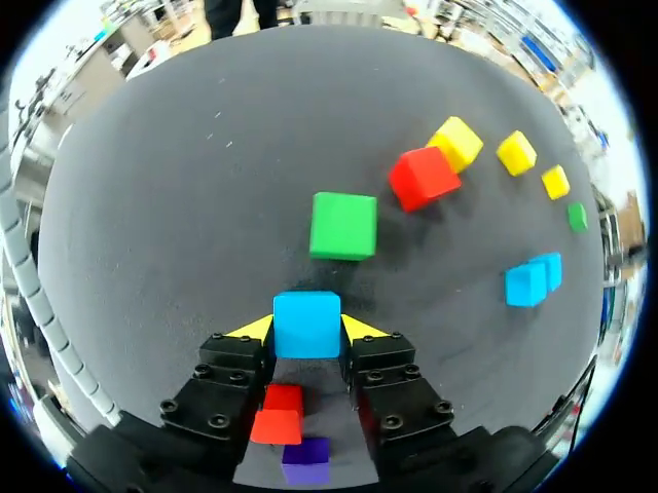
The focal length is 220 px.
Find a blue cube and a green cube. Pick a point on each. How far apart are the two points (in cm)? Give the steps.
Blue cube: pixel (306, 324), depth: about 8.5 cm
Green cube: pixel (343, 225), depth: about 10.0 cm
Difference in the image plane: about 4.5 cm
Depth difference = 10.0 - 8.5 = 1.5 cm
Straight-line distance = sqrt(difference in the image plane^2 + depth difference^2) = sqrt(4.5^2 + 1.5^2) = 4.7 cm
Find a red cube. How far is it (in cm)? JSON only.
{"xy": [279, 413], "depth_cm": 8.3}
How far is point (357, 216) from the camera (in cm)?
10.1
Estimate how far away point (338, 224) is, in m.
0.100
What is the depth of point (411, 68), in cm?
16.0
